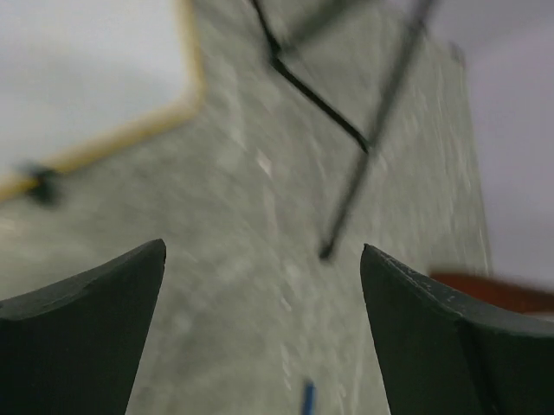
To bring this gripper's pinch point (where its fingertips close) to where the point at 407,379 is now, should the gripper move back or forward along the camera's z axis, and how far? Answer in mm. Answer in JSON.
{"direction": "back", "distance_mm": 54}

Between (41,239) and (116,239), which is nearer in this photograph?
(41,239)

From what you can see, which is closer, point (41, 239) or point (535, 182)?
point (41, 239)

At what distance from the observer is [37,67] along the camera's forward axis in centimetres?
26.6

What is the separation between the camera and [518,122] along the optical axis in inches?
29.27

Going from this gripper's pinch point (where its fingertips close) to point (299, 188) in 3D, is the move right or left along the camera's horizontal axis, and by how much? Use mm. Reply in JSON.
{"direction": "right", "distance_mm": 35}

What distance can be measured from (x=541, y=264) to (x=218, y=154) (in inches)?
29.03

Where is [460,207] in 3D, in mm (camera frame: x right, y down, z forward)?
(386, -5, 706)

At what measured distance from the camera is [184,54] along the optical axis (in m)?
0.35

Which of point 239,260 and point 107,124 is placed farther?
point 239,260

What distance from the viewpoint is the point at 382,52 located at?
23.37 inches

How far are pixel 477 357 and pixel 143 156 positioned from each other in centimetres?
30.3

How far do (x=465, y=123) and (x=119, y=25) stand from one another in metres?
0.76

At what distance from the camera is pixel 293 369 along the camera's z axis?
0.38 metres

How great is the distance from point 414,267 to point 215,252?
37.2cm

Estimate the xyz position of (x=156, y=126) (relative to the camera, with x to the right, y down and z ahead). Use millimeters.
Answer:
(-114, -79, 321)

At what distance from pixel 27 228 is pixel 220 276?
0.17 meters

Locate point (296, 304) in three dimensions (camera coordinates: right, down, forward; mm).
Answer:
(24, 112, 398)

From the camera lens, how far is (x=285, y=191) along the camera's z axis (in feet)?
1.35

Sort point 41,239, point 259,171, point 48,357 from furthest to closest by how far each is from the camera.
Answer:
point 259,171, point 41,239, point 48,357

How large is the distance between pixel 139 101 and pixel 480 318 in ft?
1.05

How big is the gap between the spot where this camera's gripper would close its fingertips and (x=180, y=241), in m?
0.19

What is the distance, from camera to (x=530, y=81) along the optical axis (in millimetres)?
728

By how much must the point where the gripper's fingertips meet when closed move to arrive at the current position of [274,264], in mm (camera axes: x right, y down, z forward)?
(5, 44, 237)

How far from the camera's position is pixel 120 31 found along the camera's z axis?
1.021ft

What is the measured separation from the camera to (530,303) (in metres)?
0.47

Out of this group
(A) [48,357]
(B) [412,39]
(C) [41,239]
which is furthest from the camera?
(B) [412,39]
